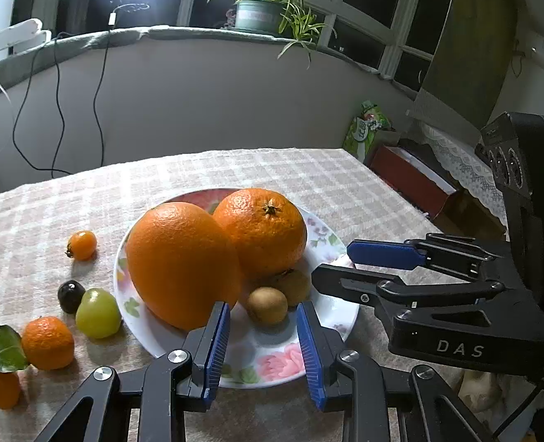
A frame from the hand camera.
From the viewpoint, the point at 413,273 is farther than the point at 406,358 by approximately 8.3 cm.
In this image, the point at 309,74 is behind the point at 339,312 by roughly 49.6 cm.
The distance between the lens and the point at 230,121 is 64.7 cm.
